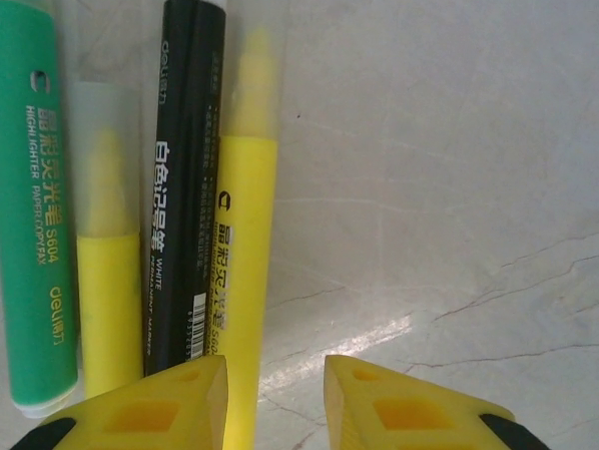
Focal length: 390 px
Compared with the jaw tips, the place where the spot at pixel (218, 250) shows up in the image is higher.
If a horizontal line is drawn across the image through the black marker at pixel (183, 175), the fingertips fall below it.
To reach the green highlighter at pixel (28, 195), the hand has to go left.
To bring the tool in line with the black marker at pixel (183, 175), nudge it left.
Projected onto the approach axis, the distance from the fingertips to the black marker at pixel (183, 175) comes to 2 centimeters.
